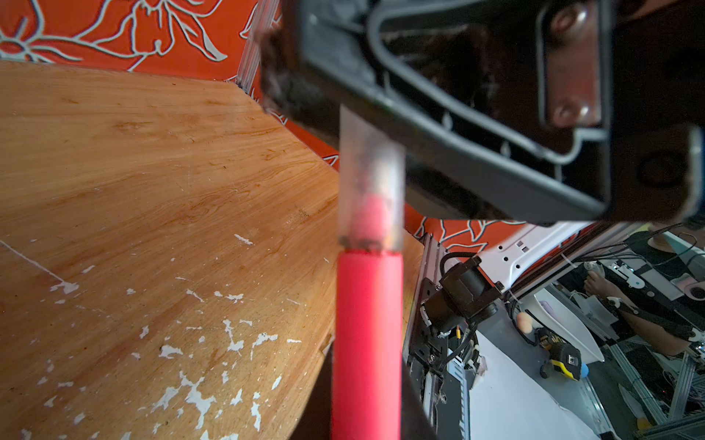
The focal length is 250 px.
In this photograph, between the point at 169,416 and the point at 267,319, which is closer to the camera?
the point at 169,416

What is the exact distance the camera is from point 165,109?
0.47 meters

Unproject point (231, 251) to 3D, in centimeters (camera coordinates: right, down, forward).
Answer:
(-17.7, 5.2, 34.7)

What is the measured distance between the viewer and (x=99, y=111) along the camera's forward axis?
38.4 cm

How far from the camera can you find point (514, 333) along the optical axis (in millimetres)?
626

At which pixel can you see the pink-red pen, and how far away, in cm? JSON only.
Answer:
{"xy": [368, 342], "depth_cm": 5.4}

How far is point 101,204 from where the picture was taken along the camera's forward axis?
0.29 metres

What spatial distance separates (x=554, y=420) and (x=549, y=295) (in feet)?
1.44

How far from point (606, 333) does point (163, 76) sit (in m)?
1.74

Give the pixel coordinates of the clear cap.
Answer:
(369,179)

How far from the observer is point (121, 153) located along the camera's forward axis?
355 millimetres

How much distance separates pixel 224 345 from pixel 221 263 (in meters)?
0.10

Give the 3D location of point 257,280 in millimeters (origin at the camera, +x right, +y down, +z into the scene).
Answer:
(-138, 88, 338)

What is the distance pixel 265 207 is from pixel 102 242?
0.692 feet

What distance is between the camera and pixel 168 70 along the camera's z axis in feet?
1.91

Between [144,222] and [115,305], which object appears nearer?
[115,305]

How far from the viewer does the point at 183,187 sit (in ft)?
1.23

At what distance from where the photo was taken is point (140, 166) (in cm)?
35.9

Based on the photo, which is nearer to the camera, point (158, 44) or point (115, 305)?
point (115, 305)
